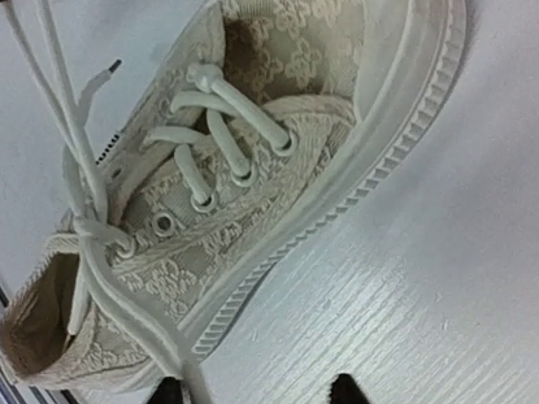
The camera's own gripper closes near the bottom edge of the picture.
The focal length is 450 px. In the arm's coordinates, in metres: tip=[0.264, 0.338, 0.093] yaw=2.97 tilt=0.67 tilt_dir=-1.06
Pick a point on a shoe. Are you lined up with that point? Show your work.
Shoe: at (307, 78)
Going straight down, the gripper lands at: (366, 294)
Gap right in the image ≈ -0.013 m
Gap up in the image ≈ 0.085 m
Image right, in the arm's axes = (cos(yaw), sin(yaw)) = (cos(2.97), sin(2.97)) = (-0.985, 0.171)
Image up, in the arm's axes = (-sin(yaw), cos(yaw)) = (-0.171, -0.985)
Move = gap right * image right + gap up * image up = -0.013 * (-0.985, 0.171) + 0.085 * (-0.171, -0.985) = (-0.002, -0.086) m
Goal = tip + move = (0.264, 0.338) + (-0.002, -0.086) = (0.262, 0.252) m
Distance to move = sqrt((-0.002)^2 + (-0.086)^2) = 0.086 m
Lined up (within 0.02 m)? 0.086 >= 0.02, so no
